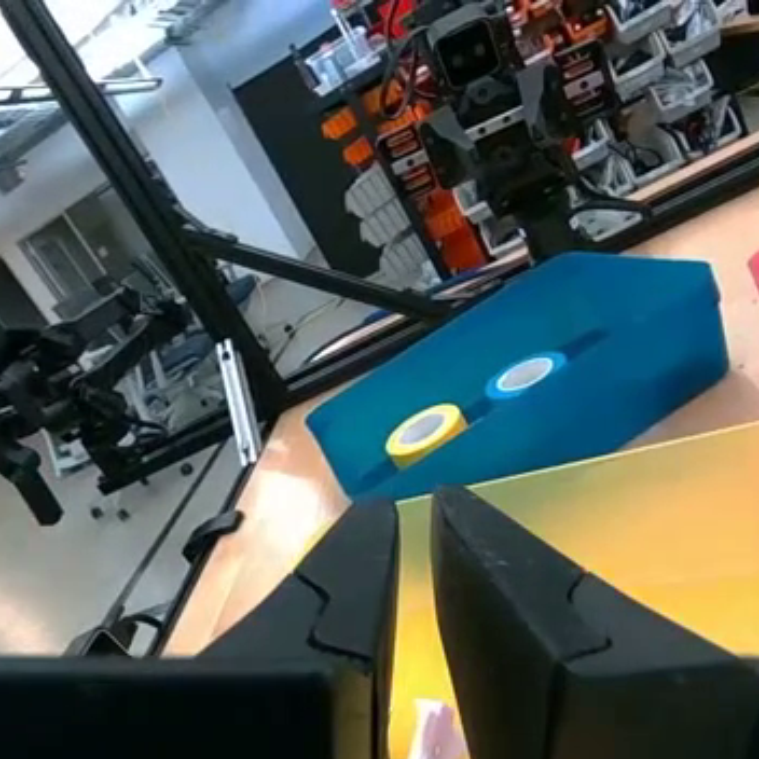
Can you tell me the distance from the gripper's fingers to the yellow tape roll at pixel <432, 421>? 41.6 cm
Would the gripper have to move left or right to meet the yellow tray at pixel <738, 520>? right
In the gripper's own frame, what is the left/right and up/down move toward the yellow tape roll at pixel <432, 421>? right by 5.6 cm, down by 14.7 cm
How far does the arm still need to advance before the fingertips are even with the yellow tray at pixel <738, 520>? 15.3 cm
